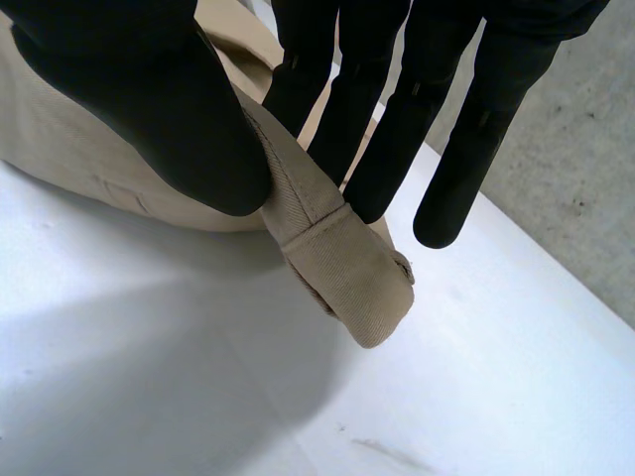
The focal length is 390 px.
**Question:** Compare the depth of the spot at (211,366) and the spot at (272,300); which is closer to the camera?
A: the spot at (211,366)
B: the spot at (272,300)
**Answer:** A

**Question:** checking depth order, the spot at (490,319) or the spot at (197,437) nearer the camera?
A: the spot at (197,437)
B: the spot at (490,319)
**Answer:** A

**Question:** What is the distance between the spot at (272,300) and the spot at (547,211), measured point to point?
A: 52 cm
B: 79 cm
**Answer:** A

**Question:** Which object has the greater depth, the spot at (547,211) or the spot at (61,412)?
A: the spot at (547,211)
B: the spot at (61,412)
**Answer:** A

**Question:** Q: distance between the spot at (490,319) and the spot at (61,412)?
A: 94 cm
B: 51 cm
C: 28 cm
**Answer:** C

**Question:** Estimate the true distance between the spot at (421,440) and the spot at (197,437).
A: 6 cm
B: 10 cm
C: 4 cm
D: 17 cm
**Answer:** B

**Question:** Find the distance between the spot at (421,440) and the camera.
A: 18 cm
B: 11 cm
**Answer:** A

